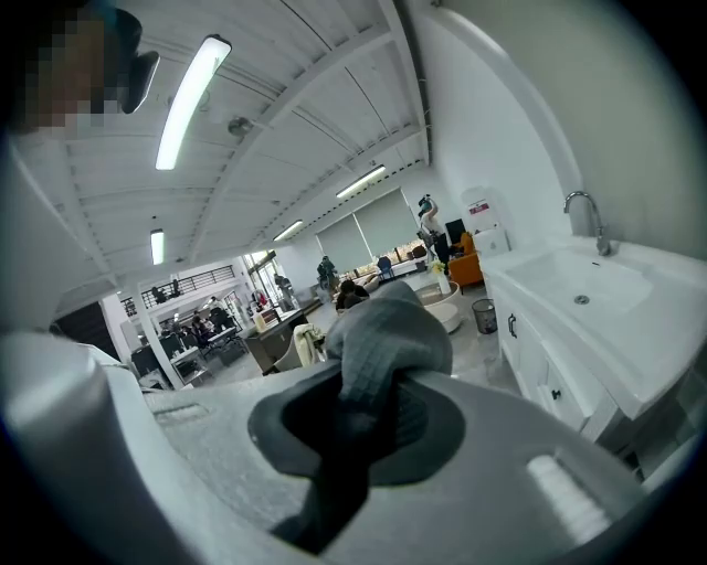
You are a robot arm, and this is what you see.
<question>Give the depth of point x=455, y=275 relative to the camera. I need it in m. Round it.</question>
<answer>2.4 m.</answer>
<question>Between point x=251, y=232 and point x=447, y=285, which is at greater depth?</question>
<answer>Point x=251, y=232.</answer>
<question>Is point x=363, y=155 more in the foreground than point x=344, y=235? Return a boolean.</question>
<answer>True</answer>
